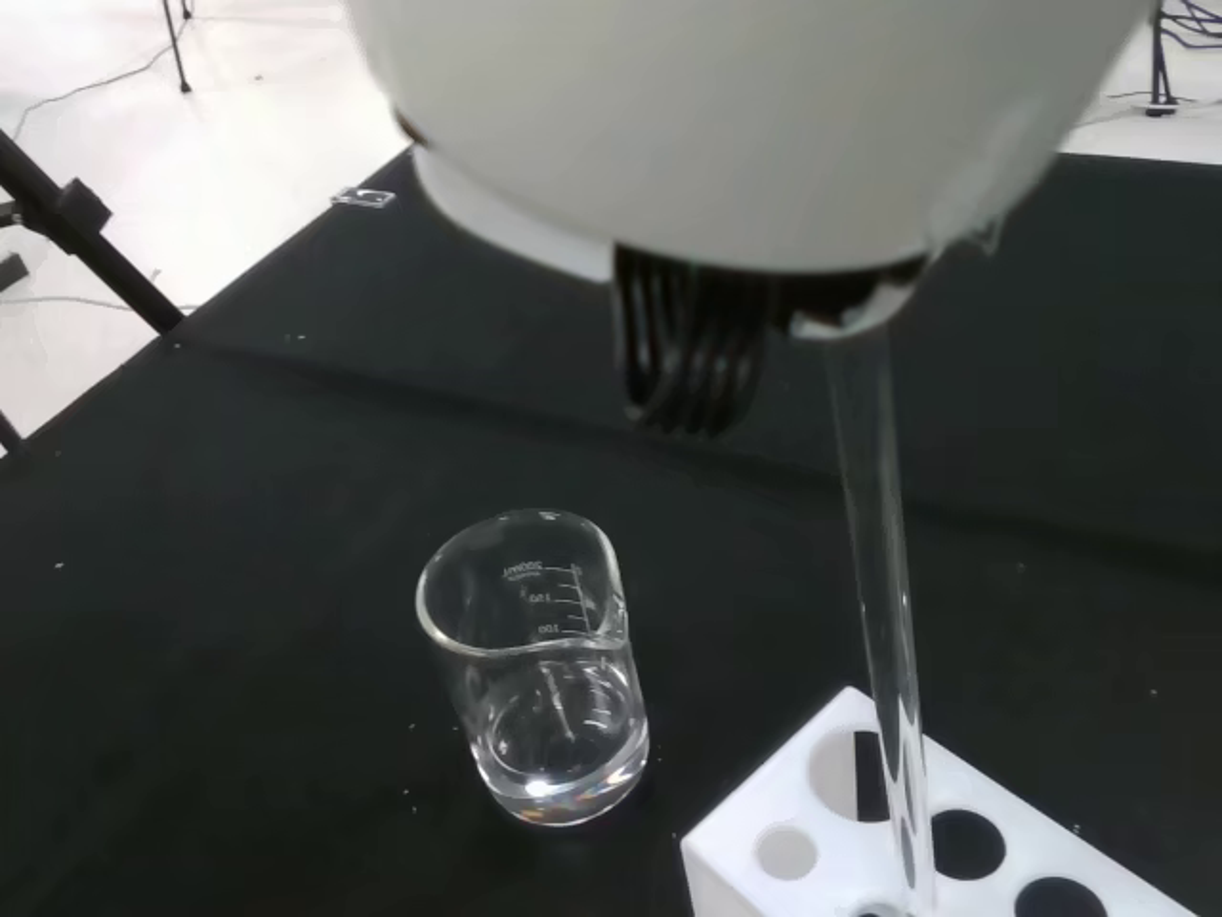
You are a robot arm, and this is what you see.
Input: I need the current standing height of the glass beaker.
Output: It stands 9.8 cm high.
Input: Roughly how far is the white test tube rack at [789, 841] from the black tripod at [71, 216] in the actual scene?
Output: Around 60.3 cm.
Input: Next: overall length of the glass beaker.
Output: About 11.3 cm.
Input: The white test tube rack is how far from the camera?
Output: It's roughly 30.9 cm from the lens.
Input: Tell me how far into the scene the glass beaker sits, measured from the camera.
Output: That's 43.6 cm.
